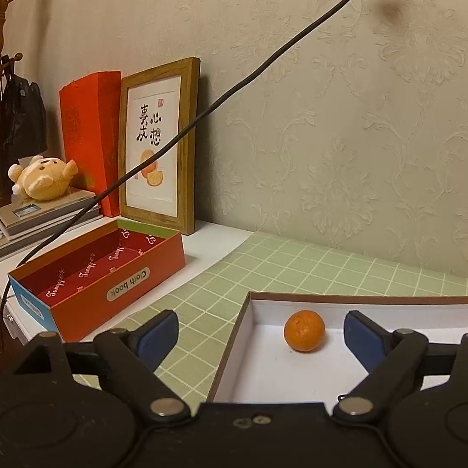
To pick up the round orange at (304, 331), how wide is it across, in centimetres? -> Around 4.4 cm
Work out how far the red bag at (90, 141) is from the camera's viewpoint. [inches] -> Around 27.3 in
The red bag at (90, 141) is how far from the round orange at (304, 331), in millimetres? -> Around 700 mm
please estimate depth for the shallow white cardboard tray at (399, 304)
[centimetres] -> Around 32.7 cm
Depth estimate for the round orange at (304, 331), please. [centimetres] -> Around 30.8 cm
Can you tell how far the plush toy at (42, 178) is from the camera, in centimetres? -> Around 65.3 cm
